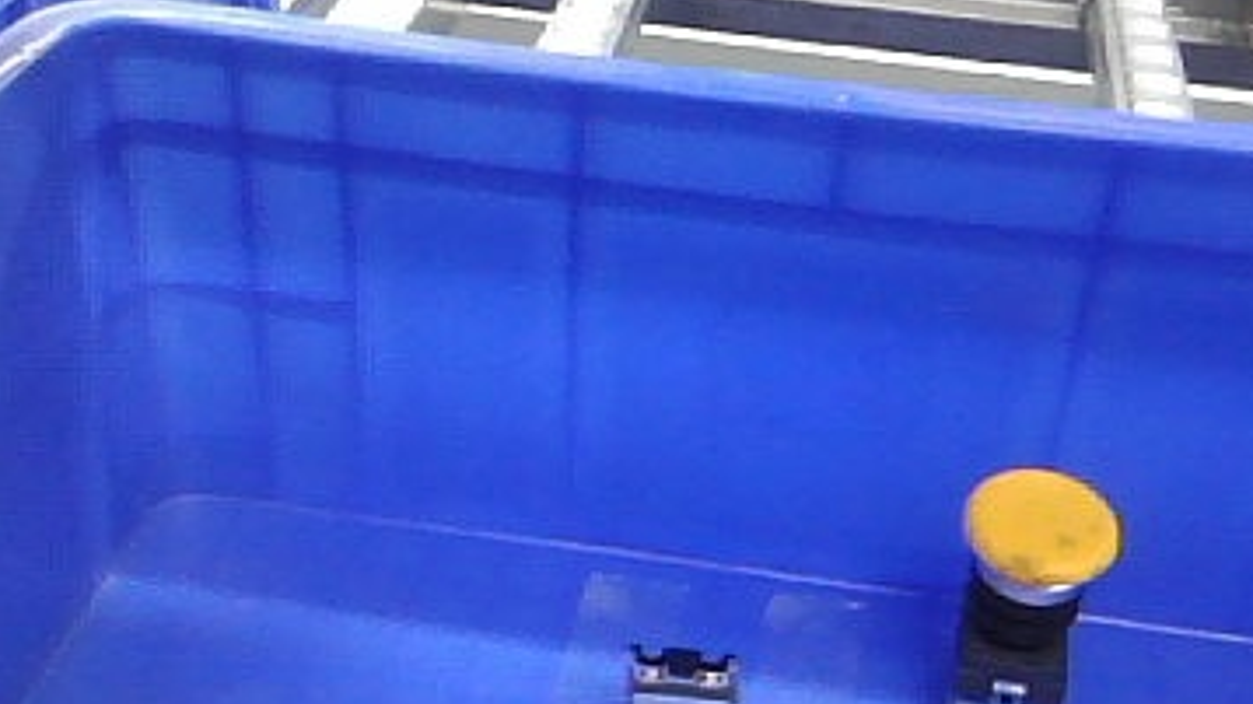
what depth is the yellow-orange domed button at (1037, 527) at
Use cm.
Maybe 41.7 centimeters.
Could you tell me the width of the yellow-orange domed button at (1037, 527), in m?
About 0.036 meters.
